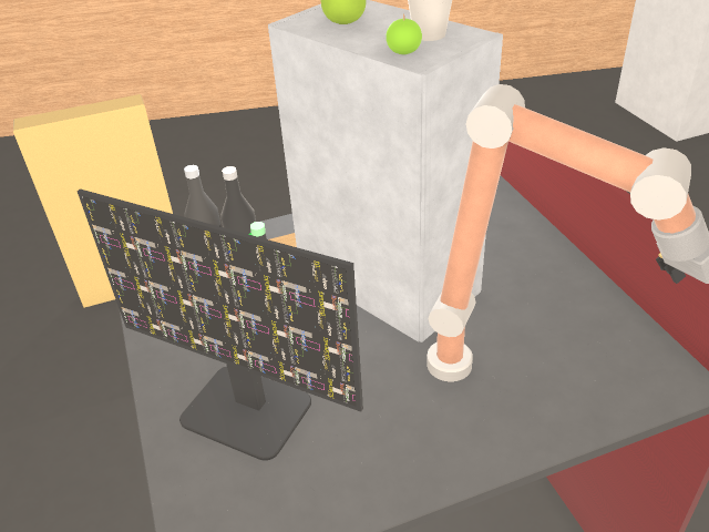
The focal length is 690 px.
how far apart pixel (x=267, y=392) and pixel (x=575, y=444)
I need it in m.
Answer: 0.59
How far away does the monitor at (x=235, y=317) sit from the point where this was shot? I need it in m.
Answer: 1.17
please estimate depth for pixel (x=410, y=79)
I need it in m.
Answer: 1.12
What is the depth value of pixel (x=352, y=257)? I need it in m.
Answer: 1.49
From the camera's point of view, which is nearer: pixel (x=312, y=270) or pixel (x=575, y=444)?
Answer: pixel (x=312, y=270)
